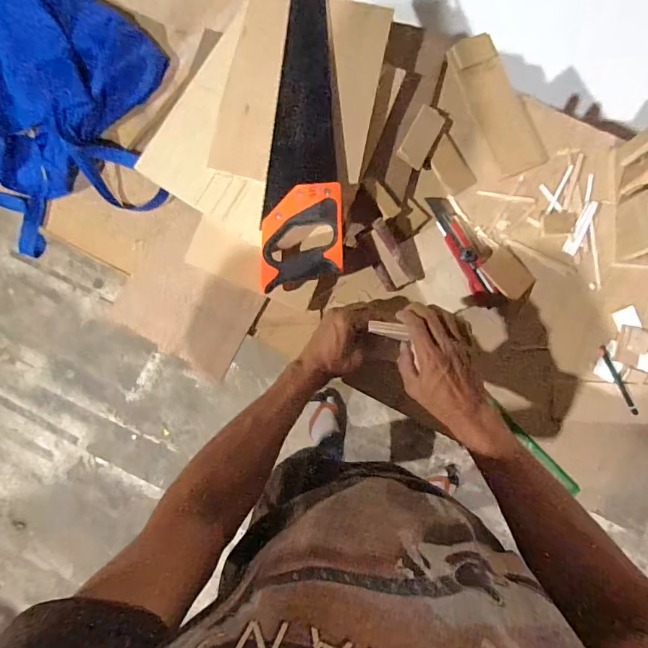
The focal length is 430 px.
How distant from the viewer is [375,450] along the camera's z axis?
136.0cm

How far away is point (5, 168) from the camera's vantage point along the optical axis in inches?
24.84

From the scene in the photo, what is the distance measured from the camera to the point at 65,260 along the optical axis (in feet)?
4.496

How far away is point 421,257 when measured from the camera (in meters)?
0.640

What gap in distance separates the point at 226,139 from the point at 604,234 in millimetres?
575

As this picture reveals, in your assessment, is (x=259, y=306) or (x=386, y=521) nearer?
(x=386, y=521)

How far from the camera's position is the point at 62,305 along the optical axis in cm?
142.0

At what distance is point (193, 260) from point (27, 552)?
1.364m

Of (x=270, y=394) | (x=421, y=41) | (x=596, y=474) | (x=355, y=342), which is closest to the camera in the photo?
(x=270, y=394)

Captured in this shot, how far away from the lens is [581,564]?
1.162ft

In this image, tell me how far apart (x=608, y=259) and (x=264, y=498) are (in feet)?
1.960

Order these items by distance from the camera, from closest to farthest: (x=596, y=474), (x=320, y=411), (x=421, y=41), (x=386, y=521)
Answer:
1. (x=386, y=521)
2. (x=596, y=474)
3. (x=421, y=41)
4. (x=320, y=411)

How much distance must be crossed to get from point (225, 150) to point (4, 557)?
60.86 inches

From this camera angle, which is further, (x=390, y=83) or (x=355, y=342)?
(x=390, y=83)

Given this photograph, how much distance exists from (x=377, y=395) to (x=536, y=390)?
23.2 cm

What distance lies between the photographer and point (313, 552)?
29.5 centimetres

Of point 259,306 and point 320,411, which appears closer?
point 259,306

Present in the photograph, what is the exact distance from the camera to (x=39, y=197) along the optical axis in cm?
64.6

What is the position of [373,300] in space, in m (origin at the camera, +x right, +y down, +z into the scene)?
(0.074, -0.034, 0.639)

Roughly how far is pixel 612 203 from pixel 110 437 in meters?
1.461

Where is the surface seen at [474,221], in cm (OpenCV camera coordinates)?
(22.9, -15.5, 65.5)

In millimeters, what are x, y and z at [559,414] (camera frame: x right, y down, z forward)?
(339, 132, 611)

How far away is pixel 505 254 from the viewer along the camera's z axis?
2.121ft
